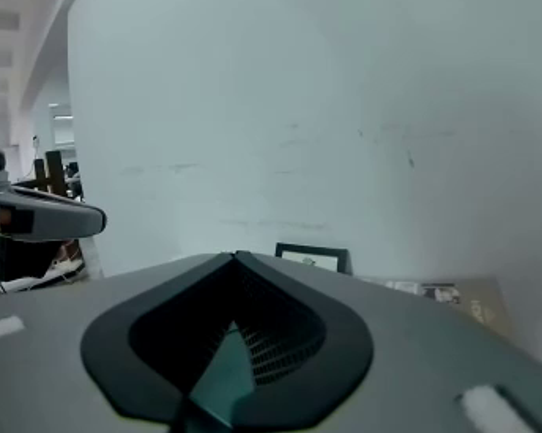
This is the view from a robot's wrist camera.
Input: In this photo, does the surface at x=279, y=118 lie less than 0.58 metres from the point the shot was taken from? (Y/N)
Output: Y
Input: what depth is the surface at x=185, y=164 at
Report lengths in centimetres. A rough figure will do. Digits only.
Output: 61
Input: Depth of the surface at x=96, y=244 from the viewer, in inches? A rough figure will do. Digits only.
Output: 48
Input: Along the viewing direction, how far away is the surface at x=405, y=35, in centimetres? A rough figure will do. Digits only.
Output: 28
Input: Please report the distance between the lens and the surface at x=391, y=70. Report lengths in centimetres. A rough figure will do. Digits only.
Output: 32
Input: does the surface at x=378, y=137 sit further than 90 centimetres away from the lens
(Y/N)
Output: N
